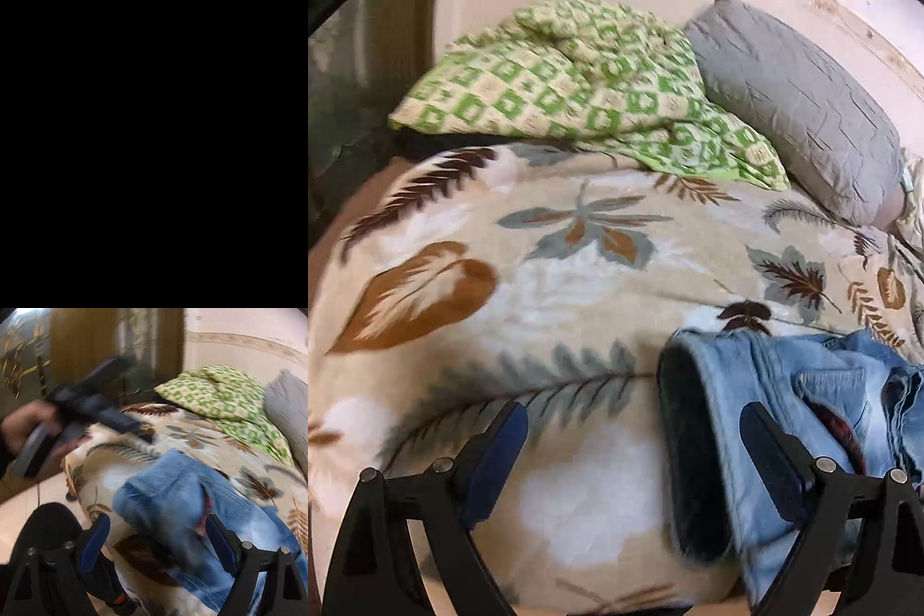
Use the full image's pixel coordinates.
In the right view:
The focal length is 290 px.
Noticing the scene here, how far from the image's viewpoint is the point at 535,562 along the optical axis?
5.05 inches

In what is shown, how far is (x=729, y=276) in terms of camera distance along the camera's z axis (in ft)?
0.942

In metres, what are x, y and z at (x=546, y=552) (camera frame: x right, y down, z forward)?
(-0.047, 0.154, 0.133)

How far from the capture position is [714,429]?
0.452ft

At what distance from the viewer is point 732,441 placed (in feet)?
0.439

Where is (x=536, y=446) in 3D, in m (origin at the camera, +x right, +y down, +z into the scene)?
(-0.052, 0.088, 0.167)

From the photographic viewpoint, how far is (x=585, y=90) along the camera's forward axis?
0.325 meters

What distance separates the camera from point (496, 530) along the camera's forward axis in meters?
0.134

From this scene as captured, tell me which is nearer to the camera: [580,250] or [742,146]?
[580,250]

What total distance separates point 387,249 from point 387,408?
157mm

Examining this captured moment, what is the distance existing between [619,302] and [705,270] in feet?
0.340

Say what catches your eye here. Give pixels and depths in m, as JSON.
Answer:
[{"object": "grey pillow", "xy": [799, 104], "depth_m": 0.359}, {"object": "green checked blanket", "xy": [563, 80], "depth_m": 0.318}, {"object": "leaf-patterned bedspread", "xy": [563, 266], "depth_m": 0.252}]

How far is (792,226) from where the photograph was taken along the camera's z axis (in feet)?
1.267

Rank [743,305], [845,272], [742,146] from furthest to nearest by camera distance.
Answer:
1. [742,146]
2. [845,272]
3. [743,305]

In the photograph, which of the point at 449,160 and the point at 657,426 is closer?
the point at 657,426

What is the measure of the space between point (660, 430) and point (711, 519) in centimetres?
7.2

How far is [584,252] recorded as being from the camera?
10.52 inches

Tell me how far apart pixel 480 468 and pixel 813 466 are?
96 mm
